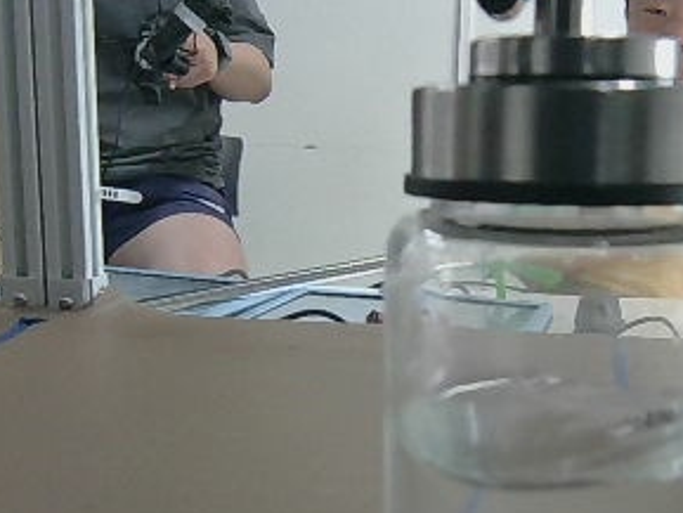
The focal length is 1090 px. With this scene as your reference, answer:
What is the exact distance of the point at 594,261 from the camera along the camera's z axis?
0.144 meters

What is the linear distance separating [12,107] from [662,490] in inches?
26.70

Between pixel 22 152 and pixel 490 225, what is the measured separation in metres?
0.659

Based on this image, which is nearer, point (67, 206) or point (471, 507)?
point (471, 507)

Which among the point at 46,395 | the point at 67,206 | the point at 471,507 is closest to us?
the point at 471,507

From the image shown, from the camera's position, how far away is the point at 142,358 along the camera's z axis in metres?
0.673

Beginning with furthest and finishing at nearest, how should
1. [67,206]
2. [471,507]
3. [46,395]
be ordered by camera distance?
[67,206]
[46,395]
[471,507]

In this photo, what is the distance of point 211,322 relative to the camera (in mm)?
773

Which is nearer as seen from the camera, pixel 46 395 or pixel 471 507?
pixel 471 507

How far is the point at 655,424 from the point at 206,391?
0.474 meters

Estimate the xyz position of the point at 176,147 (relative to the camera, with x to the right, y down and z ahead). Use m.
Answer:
(-0.268, -0.176, 1.836)

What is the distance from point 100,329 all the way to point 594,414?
2.055 ft

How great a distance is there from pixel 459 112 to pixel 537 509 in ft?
0.185

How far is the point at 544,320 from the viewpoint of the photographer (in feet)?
0.478

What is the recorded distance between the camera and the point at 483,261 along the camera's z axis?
148 mm

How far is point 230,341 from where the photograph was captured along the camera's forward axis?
0.717 metres

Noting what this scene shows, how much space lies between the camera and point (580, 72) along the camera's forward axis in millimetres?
151

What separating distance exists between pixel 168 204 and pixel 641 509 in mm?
1629

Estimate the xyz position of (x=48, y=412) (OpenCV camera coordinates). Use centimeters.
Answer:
(-14.7, 7.9, 56.4)

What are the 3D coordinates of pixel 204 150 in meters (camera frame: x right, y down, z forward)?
(-0.226, -0.176, 1.868)

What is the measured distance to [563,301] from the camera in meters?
0.145

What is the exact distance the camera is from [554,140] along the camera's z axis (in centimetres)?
14.5
